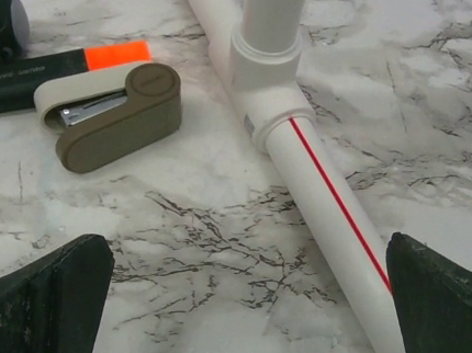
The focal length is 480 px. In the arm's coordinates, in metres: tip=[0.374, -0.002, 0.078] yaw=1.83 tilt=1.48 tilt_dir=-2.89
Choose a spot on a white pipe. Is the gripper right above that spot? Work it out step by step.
White pipe: pixel (272, 12)
Spot straight below the gripper: (233, 312)
Gap right in the picture ≈ 0.008 m
Gap up in the picture ≈ 0.103 m
Picture right, in the arm's axes = (cos(yaw), sin(yaw)) = (cos(1.83), sin(1.83)) = (-0.256, 0.967)
Picture up, in the arm's axes = (-sin(yaw), cos(yaw)) = (-0.967, -0.256)
Move = gap right × picture right + gap up × picture up = 0.008 × (-0.256, 0.967) + 0.103 × (-0.967, -0.256) = (-0.102, -0.019) m
Target = tip + move = (0.374, -0.002) + (-0.102, -0.019) = (0.272, -0.021) m
Length of the move = √((-0.102)² + (-0.019)²) = 0.104 m
Lined up (within 0.02 m)? 0.104 ≥ 0.02, so no
